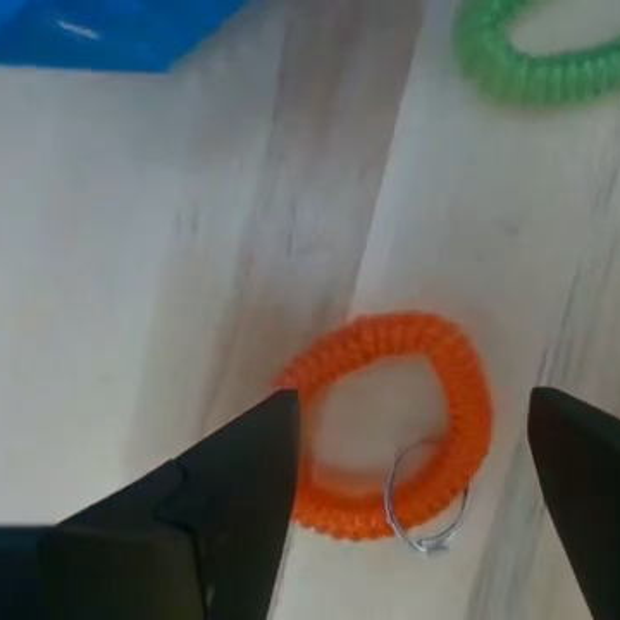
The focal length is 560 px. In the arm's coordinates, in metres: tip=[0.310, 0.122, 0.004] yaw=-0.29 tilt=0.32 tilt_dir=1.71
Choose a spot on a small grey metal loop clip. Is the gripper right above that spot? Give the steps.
Small grey metal loop clip: at (417, 514)
Going straight down, the gripper lands at: (424, 398)
Gap right in the image ≈ -0.002 m
Gap up in the image ≈ -0.025 m
Image right, in the arm's axes = (cos(yaw), sin(yaw)) = (cos(-0.29), sin(-0.29)) = (0.958, -0.286)
Image up, in the arm's axes = (-sin(yaw), cos(yaw)) = (0.286, 0.958)
Move = gap right × image right + gap up × image up = -0.002 × (0.958, -0.286) + (-0.025) × (0.286, 0.958) = (-0.009, -0.023) m
New position = tip + move = (0.310, 0.122) + (-0.009, -0.023) = (0.301, 0.099) m
Distance to move = √((-0.009)² + (-0.023)²) = 0.025 m
Lined up (within 0.02 m)? 0.025 ≥ 0.02, so no
